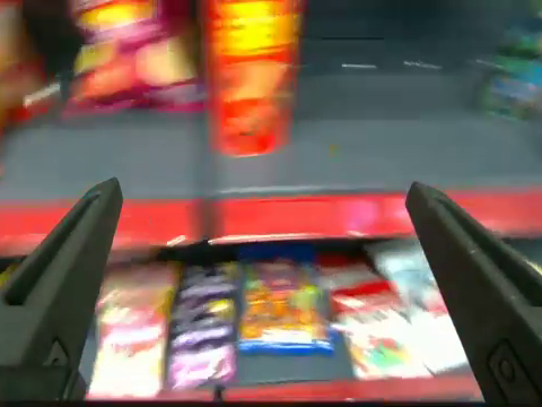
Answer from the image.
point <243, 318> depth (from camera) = 66 centimeters
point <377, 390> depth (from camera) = 65 centimeters
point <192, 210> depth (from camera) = 33 centimeters
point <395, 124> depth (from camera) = 47 centimeters
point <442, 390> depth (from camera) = 68 centimeters
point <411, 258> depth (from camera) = 76 centimeters
